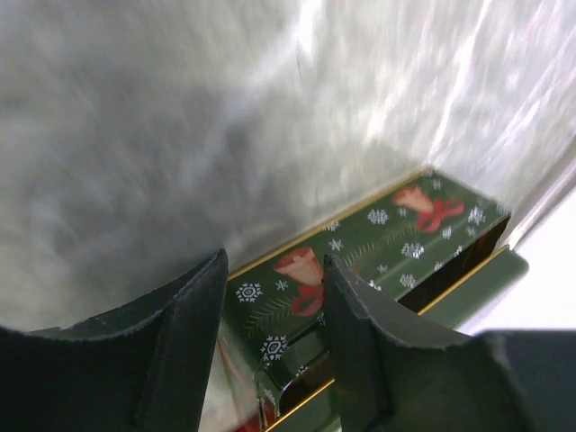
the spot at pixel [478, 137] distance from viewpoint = 25 centimetres.
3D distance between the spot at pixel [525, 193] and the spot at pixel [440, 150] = 27 centimetres.
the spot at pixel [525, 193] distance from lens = 42 centimetres.
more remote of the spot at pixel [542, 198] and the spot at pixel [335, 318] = The spot at pixel [542, 198].
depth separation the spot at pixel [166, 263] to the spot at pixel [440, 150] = 9 centimetres.
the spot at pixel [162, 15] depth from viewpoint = 9 centimetres.
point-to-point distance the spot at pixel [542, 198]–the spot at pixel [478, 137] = 23 centimetres.
